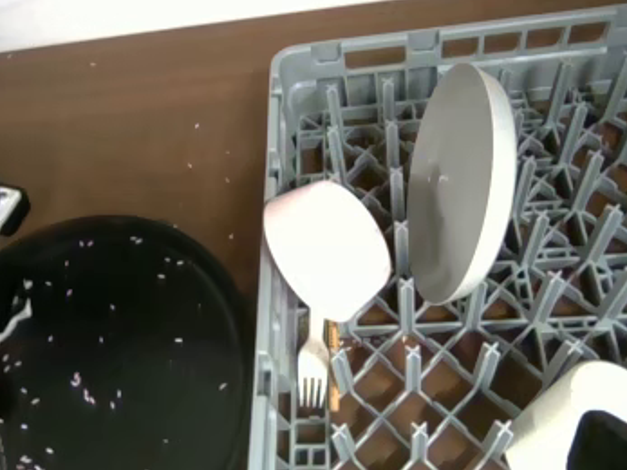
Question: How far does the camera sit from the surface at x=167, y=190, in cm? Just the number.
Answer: 64.8

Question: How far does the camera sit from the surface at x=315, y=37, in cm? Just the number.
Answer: 74.8

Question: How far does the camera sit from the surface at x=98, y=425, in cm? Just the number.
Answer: 51.1

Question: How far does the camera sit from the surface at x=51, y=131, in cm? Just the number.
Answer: 72.6

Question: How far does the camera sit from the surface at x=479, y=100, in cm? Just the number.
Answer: 40.5

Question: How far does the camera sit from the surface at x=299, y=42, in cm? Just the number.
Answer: 74.8

